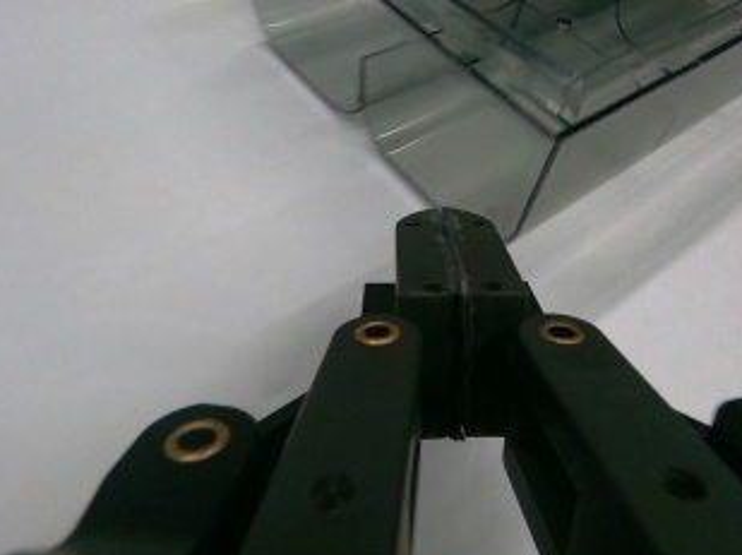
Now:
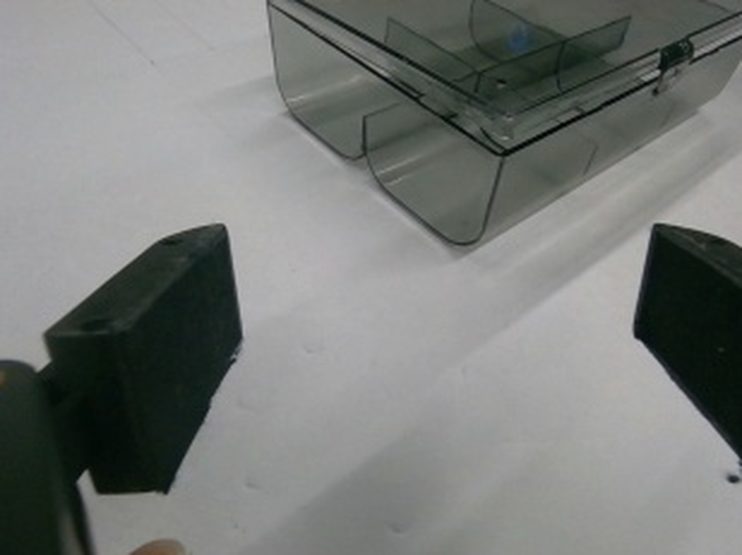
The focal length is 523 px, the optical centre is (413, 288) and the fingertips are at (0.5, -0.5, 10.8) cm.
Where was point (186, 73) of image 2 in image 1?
out of view
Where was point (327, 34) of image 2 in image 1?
out of view
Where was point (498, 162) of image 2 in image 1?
[552, 143]
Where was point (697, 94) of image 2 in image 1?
out of view
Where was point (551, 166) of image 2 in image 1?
[615, 143]
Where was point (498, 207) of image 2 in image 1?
[542, 199]
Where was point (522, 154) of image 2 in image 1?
[586, 133]
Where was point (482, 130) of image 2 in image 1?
[512, 81]
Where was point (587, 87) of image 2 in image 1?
[678, 39]
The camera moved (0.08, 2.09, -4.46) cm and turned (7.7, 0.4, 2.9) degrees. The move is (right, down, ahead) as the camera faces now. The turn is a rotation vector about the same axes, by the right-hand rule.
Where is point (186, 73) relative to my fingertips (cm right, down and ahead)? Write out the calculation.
Same point in image 1: out of view, so can't triangulate
Depth by eye ≈ 24.3 cm
Right of the camera ≈ -10.7 cm
Down from the camera ≈ -10.1 cm
Offset = (right, down, depth) - fingertips = (-10.7, -10.1, 24.3) - (0.5, -0.5, 10.8) = (-11.2, -9.6, 13.5) cm
Between the fingers? no
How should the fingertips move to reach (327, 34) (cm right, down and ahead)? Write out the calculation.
Same point in image 1: out of view, so can't triangulate
Depth by eye ≈ 18.2 cm
Right of the camera = (x - centre x) × depth / focal length = (327 - 413) × 18.2 / 523 = -3.0 cm
Down from the camera = (y - centre y) × depth / focal length = (34 - 288) × 18.2 / 523 = -8.8 cm
Offset = (right, down, depth) - fingertips = (-3.0, -8.8, 18.2) - (0.5, -0.5, 10.8) = (-3.5, -8.3, 7.4) cm
Between the fingers? no
